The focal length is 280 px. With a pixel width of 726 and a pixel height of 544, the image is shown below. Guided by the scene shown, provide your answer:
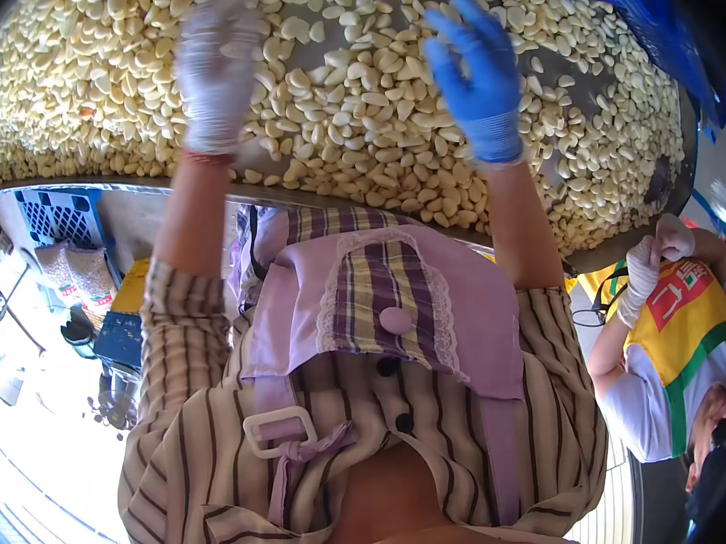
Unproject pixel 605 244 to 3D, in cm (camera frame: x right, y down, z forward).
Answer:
(56.2, -6.8, 45.7)

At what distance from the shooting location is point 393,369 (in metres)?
0.168

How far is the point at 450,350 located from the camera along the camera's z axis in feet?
0.532

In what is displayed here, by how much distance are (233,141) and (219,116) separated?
28mm

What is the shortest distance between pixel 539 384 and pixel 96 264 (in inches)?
101.91

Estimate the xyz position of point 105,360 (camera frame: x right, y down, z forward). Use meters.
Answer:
(-1.910, 0.652, 1.324)

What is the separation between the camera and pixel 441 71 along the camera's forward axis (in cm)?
18.3

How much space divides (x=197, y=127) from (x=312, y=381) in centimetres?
21.6

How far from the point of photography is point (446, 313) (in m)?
0.183

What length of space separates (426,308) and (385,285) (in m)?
0.032

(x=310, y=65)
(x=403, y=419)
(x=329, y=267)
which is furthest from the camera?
(x=310, y=65)

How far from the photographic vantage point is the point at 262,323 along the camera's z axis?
0.178 metres

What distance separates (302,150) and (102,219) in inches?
81.11

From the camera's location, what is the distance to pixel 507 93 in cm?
17.3

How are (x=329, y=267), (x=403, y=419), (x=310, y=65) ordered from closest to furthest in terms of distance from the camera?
(x=403, y=419)
(x=329, y=267)
(x=310, y=65)

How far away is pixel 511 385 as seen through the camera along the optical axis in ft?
0.521

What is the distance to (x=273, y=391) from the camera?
139 millimetres

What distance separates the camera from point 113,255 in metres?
1.690

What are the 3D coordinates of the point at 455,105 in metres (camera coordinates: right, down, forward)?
(0.082, -0.143, 0.201)

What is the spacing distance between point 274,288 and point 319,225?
0.127 m

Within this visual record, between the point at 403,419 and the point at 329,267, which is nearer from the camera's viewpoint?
the point at 403,419
